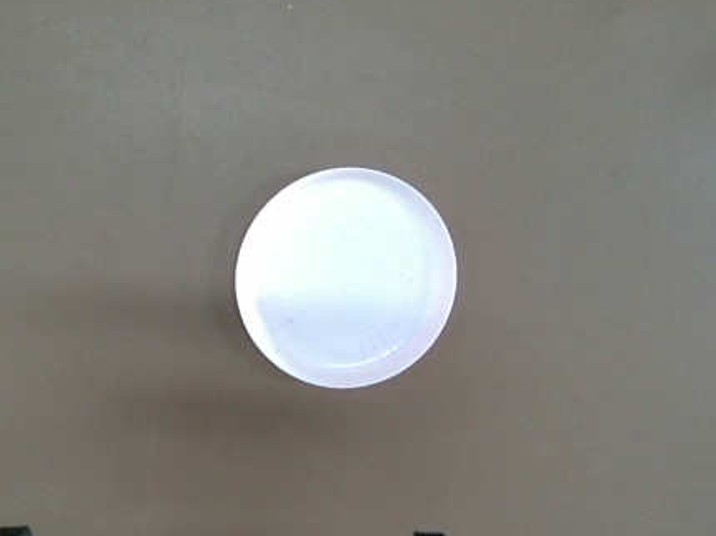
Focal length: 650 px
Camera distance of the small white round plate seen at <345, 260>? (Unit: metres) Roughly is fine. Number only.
0.55
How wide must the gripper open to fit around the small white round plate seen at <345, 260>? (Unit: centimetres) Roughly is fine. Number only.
18
